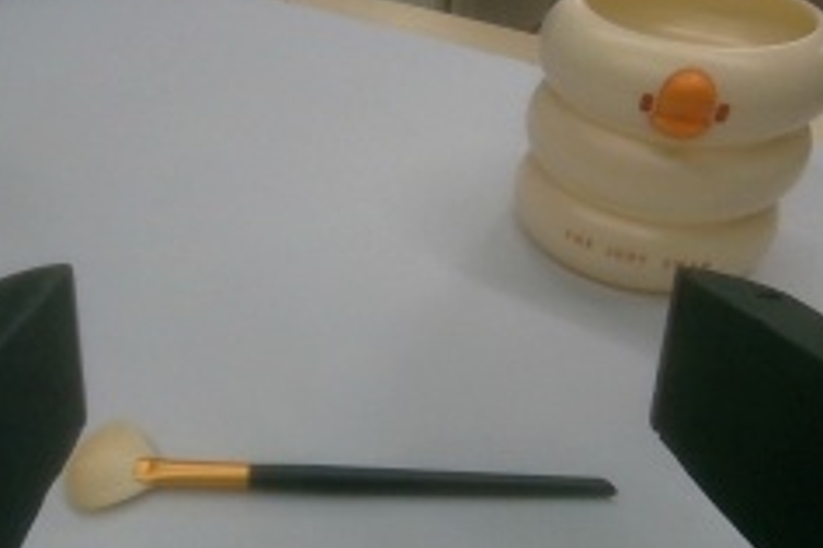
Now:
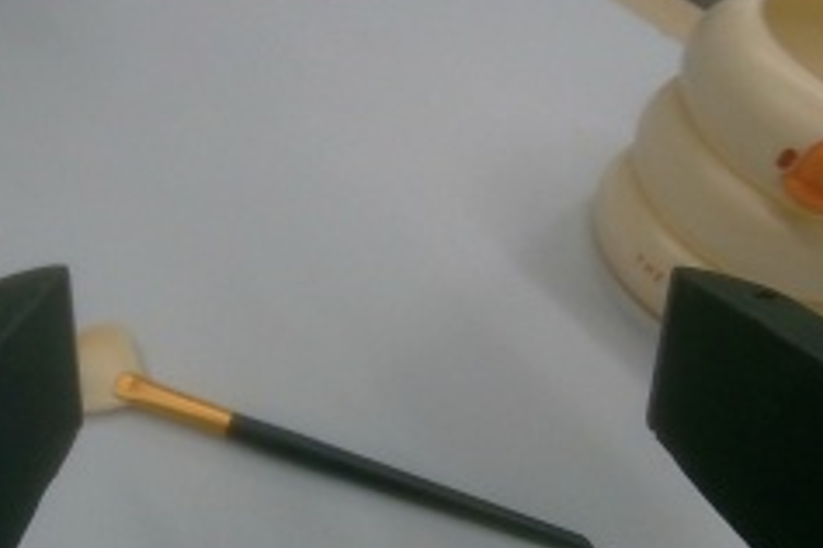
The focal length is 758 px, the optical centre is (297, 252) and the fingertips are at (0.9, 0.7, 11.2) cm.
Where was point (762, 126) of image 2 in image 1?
[619, 85]
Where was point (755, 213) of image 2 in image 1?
[644, 159]
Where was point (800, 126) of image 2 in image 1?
[648, 74]
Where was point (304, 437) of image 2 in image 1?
[320, 466]
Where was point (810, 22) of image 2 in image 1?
[632, 5]
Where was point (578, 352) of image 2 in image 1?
[540, 328]
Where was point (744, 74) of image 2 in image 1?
[590, 50]
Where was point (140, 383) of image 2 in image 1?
[157, 463]
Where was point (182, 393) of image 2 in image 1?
[198, 461]
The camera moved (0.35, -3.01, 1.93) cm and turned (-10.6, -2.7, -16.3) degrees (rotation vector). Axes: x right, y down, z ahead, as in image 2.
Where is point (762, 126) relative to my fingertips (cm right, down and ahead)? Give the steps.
In image 1: (619, 85)
Lens distortion: small
With the camera's turn undone = (619, 85) rotated by (10.6, 2.7, 16.3) degrees = (736, 39)
Parallax in y = 39 − 126 = -87 px
Pixels from centre = 39 − 252 = -213 px
Depth = (focal length × move down − pixels from centre × move ahead) / parallax = (758 × (-3.01) − (-213) × 1.93) / (-87) = (-2281.58 − (-411.09)) / (-87) = -1870.49 / (-87) = 21.5 cm
Right of the camera = (x − centre x) × depth / focal length = (762 − 297) × 21.5 / 758 = 13.2 cm
Down from the camera = (y − centre y) × depth / focal length = (126 − 252) × 21.5 / 758 = -3.6 cm
Offset = (right, down, depth) − fingertips = (13.2, -3.6, 21.5) − (0.9, 0.7, 11.2) = (12.3, -4.3, 10.3) cm
Is that point where the fingertips would close? no
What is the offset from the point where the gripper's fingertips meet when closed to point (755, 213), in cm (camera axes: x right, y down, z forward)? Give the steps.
In image 1: (644, 159)
Lens distortion: small
With the camera's turn undone = (644, 159) rotated by (10.6, 2.7, 16.3) degrees = (732, 124)
Parallax in y = 124 − 213 = -89 px
Pixels from centre = 124 − 252 = -128 px
Depth = (focal length × move down − pixels from centre × move ahead) / parallax = (758 × (-3.01) − (-128) × 1.93) / (-89) = (-2281.58 − (-247.04)) / (-89) = -2034.54 / (-89) = 22.9 cm
Right of the camera = (x − centre x) × depth / focal length = (755 − 297) × 22.9 / 758 = 13.8 cm
Down from the camera = (y − centre y) × depth / focal length = (213 − 252) × 22.9 / 758 = -1.2 cm
Offset = (right, down, depth) − fingertips = (13.8, -1.2, 22.9) − (0.9, 0.7, 11.2) = (12.9, -1.9, 11.7) cm
Is that point where the fingertips would close? no
